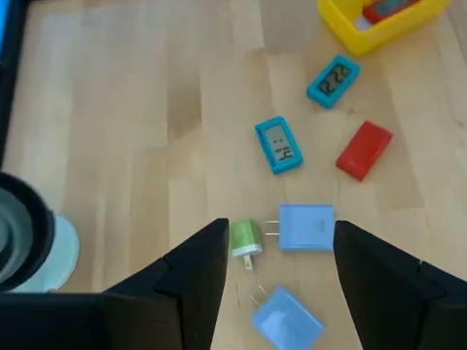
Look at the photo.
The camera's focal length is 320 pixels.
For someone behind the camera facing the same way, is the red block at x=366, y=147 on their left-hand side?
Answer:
No.
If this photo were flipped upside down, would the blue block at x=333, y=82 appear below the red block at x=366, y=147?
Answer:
Yes.
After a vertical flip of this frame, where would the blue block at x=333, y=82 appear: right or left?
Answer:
Right.
